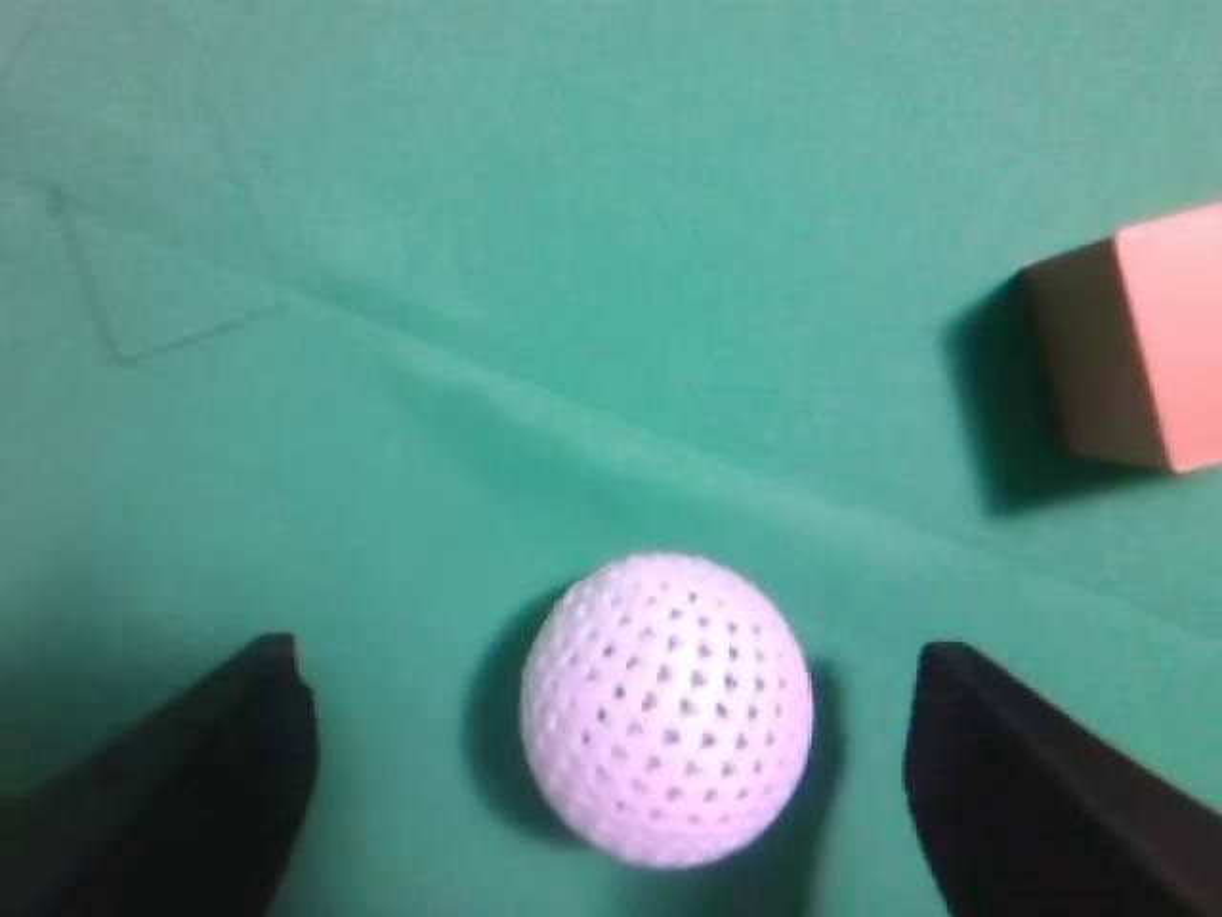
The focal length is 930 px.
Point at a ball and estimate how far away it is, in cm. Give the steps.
Pixel: (667, 709)
Opposite edges: (666, 553), (666, 868)
Size in the image = 868 - 553 = 315 px
Actual size ≈ 4.2 cm
Depth = focal length · actual size / size in the image = 930 · 4.2 / 315 = 12.4 cm
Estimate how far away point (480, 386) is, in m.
0.17
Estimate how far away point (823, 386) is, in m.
0.16
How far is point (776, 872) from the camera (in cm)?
16.2
